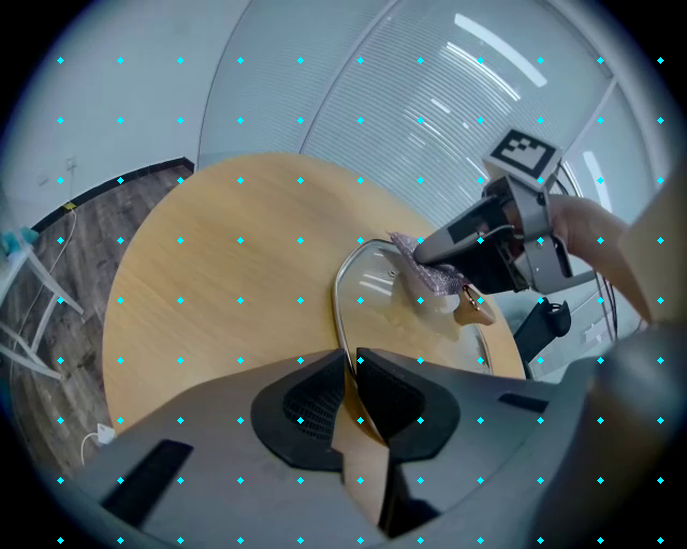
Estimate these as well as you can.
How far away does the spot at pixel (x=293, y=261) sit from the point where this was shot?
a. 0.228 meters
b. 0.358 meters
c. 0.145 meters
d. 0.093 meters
c
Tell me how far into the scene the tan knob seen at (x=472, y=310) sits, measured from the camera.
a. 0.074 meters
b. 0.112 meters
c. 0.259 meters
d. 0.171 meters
d
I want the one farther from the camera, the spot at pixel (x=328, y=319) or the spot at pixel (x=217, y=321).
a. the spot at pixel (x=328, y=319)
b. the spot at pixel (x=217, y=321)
a
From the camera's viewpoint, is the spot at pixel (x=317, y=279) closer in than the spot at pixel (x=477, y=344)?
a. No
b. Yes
b
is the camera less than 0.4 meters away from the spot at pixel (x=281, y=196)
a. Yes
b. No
a
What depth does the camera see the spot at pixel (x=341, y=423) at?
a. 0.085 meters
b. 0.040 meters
a
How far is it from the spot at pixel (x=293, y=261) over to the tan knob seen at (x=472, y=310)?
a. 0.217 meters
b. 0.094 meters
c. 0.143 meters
a
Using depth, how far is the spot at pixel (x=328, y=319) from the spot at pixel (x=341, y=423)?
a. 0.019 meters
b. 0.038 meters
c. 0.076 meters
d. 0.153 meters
c
